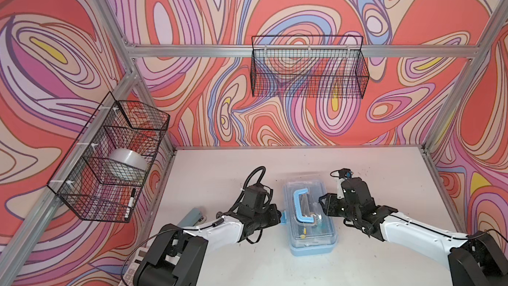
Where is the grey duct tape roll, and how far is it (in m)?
(132, 157), 0.751 m
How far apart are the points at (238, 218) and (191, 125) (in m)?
0.666
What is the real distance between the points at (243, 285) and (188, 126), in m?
0.716
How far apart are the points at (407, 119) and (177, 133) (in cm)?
102.3
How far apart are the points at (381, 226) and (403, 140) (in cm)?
78.0
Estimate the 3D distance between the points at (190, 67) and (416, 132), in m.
1.004
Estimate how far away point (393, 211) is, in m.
0.653
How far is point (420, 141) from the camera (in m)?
1.282
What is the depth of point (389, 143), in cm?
128.3
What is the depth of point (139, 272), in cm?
47.3
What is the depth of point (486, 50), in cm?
90.9
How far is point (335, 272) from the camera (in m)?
0.878
